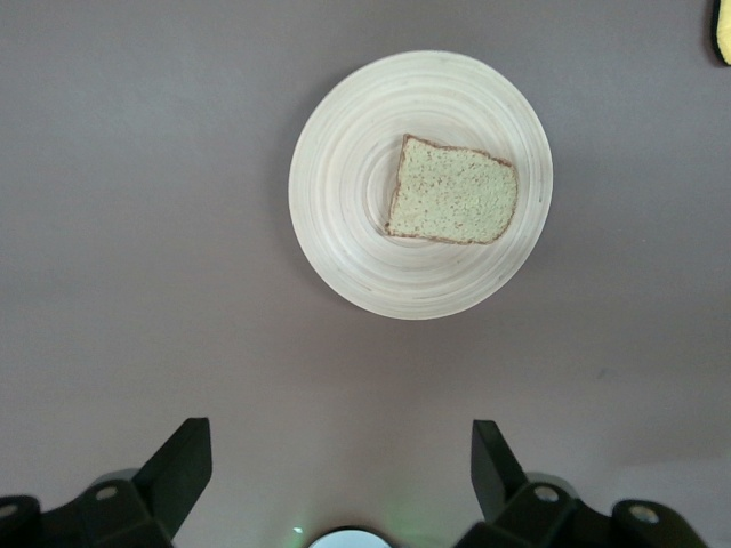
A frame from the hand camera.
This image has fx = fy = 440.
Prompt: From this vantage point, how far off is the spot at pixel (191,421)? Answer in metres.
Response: It's 0.149 m away.

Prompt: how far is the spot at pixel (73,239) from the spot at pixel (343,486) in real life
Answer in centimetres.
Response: Around 50.1 cm.

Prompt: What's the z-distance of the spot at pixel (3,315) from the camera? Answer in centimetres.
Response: Roughly 53.9 cm.

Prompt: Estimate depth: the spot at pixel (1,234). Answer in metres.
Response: 0.510 m, roughly.

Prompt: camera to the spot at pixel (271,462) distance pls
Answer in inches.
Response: Looks like 25.4 in.

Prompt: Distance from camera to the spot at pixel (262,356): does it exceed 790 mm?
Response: No.

